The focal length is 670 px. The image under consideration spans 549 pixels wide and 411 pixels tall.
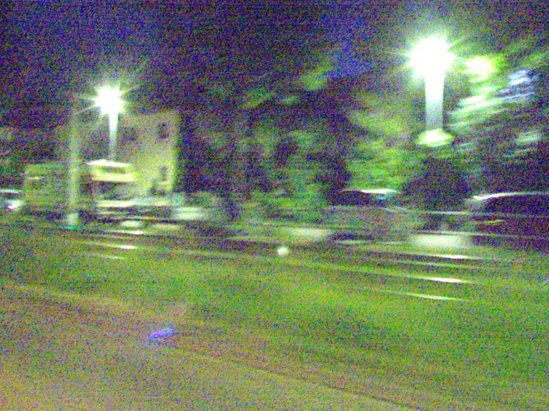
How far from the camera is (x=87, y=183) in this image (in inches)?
1143

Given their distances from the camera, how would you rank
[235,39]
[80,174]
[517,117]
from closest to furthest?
[517,117] < [235,39] < [80,174]

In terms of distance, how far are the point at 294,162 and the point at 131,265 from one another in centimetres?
2050

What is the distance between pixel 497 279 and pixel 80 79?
66.8 feet

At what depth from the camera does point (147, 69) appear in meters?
54.6

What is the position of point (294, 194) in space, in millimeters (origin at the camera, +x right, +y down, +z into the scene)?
(864, -478, 28718)

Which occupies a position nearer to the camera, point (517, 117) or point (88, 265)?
point (88, 265)

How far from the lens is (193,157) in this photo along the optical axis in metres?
32.7

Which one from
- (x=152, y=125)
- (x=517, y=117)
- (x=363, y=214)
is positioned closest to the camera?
(x=363, y=214)

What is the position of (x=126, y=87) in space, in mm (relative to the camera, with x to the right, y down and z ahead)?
(-11624, -9039, 52707)

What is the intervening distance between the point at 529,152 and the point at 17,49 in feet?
94.4

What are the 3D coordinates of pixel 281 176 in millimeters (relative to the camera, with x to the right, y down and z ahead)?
(338, -1238, 28675)

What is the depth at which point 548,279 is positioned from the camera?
9.89m

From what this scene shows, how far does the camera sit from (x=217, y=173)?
32.0 meters

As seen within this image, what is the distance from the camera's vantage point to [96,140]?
51.2 metres

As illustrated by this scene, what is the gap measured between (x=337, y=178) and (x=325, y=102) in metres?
11.0

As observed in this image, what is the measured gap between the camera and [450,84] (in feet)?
97.9

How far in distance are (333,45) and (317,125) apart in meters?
8.75

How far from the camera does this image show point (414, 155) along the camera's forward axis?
28093mm

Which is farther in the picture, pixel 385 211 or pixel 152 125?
pixel 152 125

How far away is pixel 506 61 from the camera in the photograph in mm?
21673

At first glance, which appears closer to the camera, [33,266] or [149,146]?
[33,266]

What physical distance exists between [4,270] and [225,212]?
11.5m
